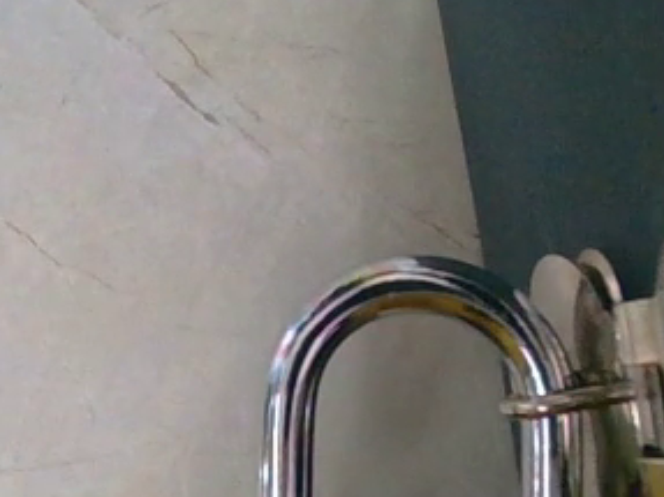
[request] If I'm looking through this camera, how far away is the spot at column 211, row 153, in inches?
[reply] Its depth is about 4.6 in.
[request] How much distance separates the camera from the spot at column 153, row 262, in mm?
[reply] I'd estimate 116 mm.
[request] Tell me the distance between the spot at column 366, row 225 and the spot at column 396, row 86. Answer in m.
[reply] approx 0.018 m
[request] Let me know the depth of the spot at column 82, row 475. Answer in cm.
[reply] 11.3 cm, roughly.
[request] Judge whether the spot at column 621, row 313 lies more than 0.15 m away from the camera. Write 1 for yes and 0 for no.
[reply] 0
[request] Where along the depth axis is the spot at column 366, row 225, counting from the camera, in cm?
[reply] 11.8 cm or so.
